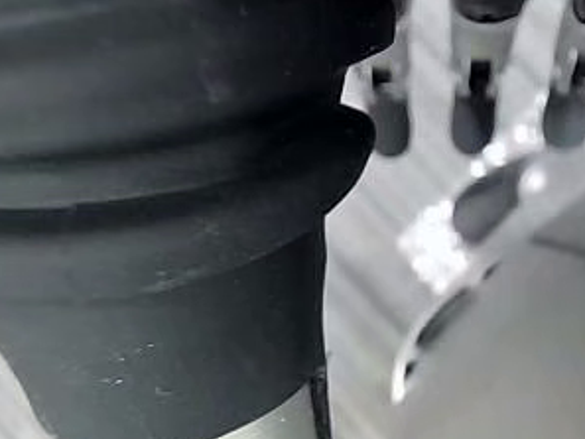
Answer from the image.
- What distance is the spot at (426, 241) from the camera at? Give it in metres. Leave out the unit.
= 0.602
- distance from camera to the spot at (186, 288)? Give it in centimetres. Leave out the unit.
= 6.4
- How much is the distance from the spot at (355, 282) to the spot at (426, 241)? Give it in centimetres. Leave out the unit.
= 8.8
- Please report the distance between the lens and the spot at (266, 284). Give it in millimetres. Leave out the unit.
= 68
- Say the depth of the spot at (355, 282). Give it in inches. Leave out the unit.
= 24.9
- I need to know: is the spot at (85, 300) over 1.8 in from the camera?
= Yes
